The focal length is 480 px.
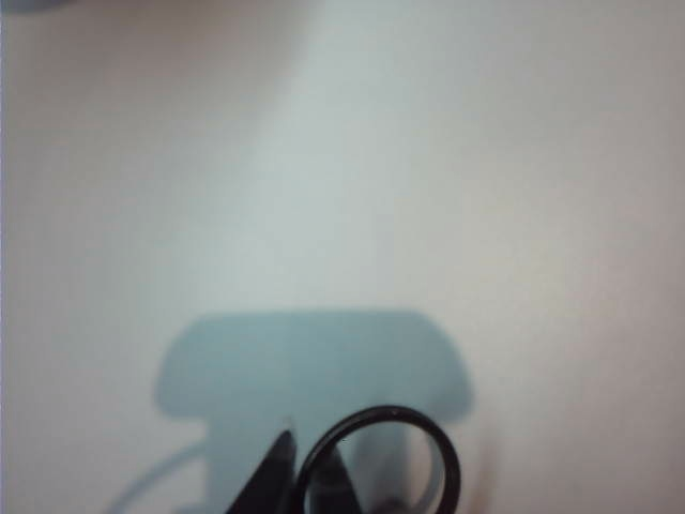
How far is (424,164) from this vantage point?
12.7 centimetres

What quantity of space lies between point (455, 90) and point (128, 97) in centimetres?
9.7

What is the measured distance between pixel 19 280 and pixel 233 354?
2.91 inches

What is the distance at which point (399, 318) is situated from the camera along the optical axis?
124mm

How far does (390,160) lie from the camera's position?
12.9 centimetres

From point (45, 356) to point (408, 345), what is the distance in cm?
10.7

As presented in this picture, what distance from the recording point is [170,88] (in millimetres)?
145

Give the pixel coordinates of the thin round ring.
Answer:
(380, 409)

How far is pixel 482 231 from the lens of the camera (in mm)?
122

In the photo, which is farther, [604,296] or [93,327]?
[93,327]

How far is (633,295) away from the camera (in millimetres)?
114

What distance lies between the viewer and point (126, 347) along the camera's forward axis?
0.455ft

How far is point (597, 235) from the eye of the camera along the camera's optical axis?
0.117m

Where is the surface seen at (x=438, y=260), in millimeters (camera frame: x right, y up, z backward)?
(22, -1, -124)

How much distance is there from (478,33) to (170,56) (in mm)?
90

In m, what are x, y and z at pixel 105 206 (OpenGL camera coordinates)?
(-0.073, 0.016, -0.145)

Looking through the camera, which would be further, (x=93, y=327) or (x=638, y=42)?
(x=93, y=327)
